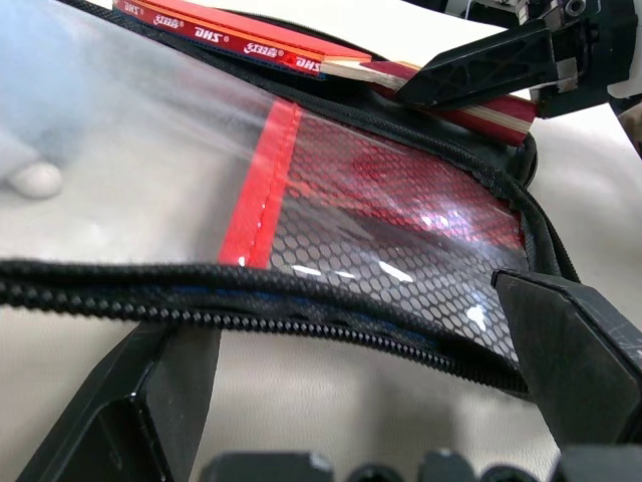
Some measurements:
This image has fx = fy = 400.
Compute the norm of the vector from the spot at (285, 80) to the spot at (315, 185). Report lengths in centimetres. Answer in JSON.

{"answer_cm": 9.3}

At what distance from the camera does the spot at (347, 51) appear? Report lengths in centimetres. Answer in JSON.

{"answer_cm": 20.0}

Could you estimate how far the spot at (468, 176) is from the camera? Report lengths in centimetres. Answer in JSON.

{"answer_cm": 17.5}

